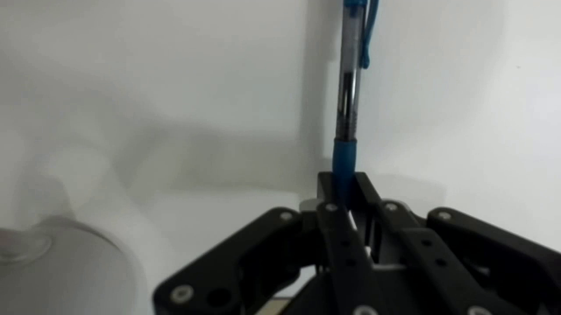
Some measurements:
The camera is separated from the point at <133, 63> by 155 mm.
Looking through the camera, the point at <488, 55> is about 161 mm away.
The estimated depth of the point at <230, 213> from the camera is 188 mm.
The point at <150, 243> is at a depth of 193 mm.
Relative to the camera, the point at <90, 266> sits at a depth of 169 mm.
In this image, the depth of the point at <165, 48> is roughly 153 mm.
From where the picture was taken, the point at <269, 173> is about 180 mm away.
